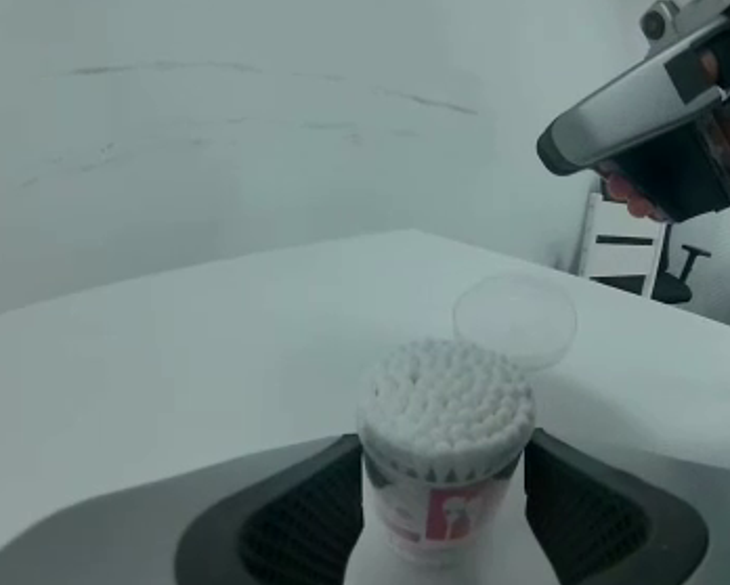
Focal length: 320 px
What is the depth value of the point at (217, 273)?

Estimated at 413 millimeters.

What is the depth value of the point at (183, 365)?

Estimated at 247 millimeters.

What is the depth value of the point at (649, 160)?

Estimated at 117 millimeters.

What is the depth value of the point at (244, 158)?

Estimated at 600 millimeters.

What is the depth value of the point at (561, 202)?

Estimated at 1370 millimeters.

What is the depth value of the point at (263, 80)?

Estimated at 560 millimeters.

